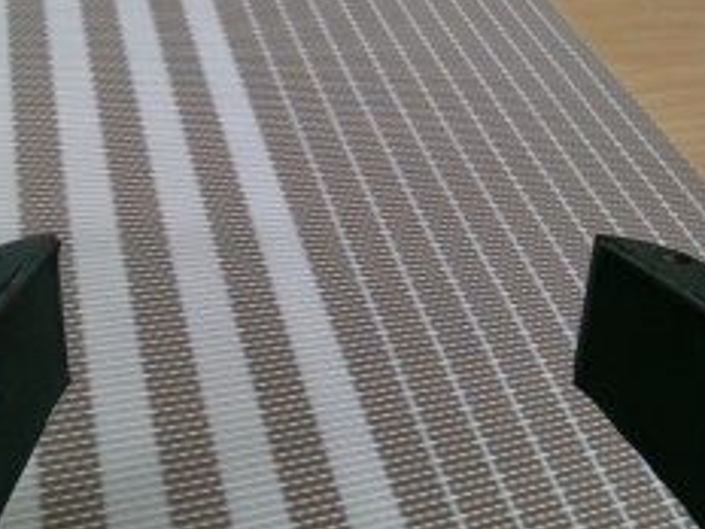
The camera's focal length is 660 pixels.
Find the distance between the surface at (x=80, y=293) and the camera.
141 mm

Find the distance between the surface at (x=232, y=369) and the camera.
142 mm

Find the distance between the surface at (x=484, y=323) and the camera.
172 mm

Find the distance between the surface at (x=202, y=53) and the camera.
202 mm

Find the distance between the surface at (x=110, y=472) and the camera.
122 mm

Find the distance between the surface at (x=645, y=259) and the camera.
93 mm

